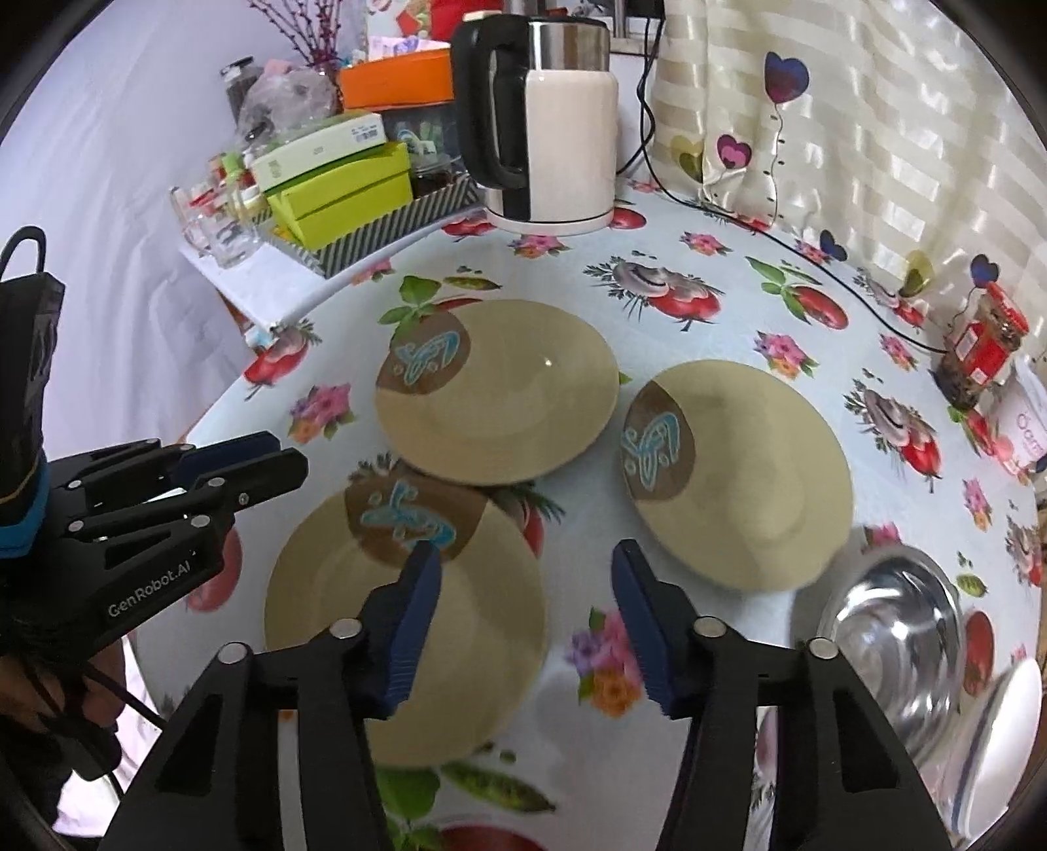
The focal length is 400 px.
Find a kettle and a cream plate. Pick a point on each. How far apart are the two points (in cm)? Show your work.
Kettle: pixel (517, 152), depth ≈ 29.8 cm
Cream plate: pixel (489, 391), depth ≈ 24.7 cm
Gap across the image ≈ 23.6 cm
Depth gap = 29.8 - 24.7 = 5.1 cm
Straight-line distance = √(gap across the image² + depth gap²) = √(23.6² + 5.1²) = 24.1 cm
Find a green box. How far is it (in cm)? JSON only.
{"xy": [336, 199], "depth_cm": 34.3}
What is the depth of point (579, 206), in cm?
34.8
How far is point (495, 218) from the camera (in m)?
0.38
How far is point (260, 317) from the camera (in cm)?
34.3
